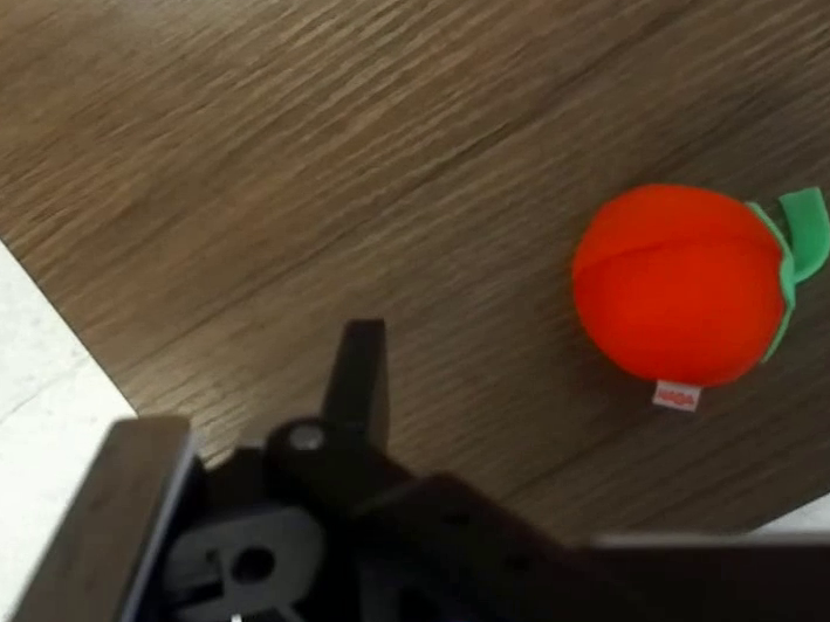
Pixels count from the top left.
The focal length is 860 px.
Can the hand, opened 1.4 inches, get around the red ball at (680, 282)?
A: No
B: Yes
A

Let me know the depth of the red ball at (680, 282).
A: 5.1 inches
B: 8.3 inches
B

